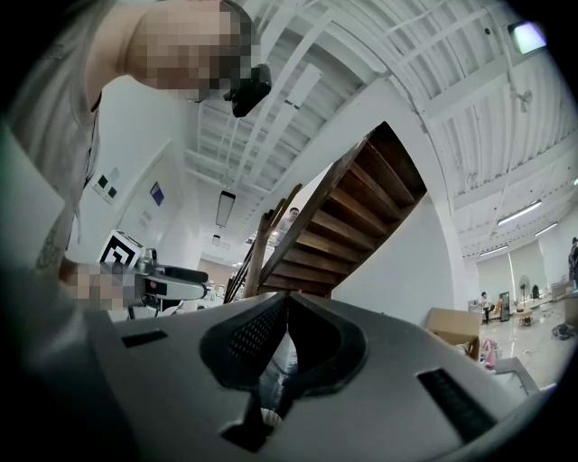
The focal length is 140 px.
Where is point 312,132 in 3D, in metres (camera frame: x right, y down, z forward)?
(0.216, -0.886, 1.112)

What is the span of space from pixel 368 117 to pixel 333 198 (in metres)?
0.684

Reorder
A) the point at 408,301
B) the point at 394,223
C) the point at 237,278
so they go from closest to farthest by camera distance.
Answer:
the point at 408,301, the point at 394,223, the point at 237,278

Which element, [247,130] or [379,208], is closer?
[247,130]

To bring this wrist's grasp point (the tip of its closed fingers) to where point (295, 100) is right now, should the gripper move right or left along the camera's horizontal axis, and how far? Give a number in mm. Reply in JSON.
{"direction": "right", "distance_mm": 45}

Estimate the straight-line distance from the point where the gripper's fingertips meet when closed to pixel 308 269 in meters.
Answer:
1.859

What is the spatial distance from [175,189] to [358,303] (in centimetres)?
278.6

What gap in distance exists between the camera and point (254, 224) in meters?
2.816

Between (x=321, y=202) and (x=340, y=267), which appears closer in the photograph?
(x=321, y=202)

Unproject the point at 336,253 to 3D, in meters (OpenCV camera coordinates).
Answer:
(0.568, 0.313, 1.596)

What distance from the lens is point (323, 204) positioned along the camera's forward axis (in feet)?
4.090

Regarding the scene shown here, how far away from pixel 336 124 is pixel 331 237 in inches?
44.75

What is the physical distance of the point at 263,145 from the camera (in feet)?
3.326

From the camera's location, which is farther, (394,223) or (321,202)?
(394,223)

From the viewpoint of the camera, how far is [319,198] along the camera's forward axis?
3.724ft

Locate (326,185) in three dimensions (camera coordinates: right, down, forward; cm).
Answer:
(30.8, -35.2, 109.7)

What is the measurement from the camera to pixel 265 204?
1.883 metres

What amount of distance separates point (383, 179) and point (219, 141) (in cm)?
178.7

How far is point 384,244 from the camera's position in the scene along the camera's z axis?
161.7cm

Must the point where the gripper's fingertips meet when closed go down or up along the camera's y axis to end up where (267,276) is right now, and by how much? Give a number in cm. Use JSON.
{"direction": "down", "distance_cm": 54.4}

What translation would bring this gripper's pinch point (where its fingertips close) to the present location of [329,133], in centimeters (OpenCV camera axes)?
(29.9, -74.3, 76.8)

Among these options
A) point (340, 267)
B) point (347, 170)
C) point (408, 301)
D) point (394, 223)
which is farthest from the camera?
point (340, 267)

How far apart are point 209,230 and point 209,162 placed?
124.06 inches

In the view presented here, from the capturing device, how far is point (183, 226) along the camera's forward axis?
207.7 centimetres

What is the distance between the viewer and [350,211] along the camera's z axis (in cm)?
127.6

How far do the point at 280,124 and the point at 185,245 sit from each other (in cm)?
304.6

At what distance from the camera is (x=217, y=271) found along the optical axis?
563.3 cm
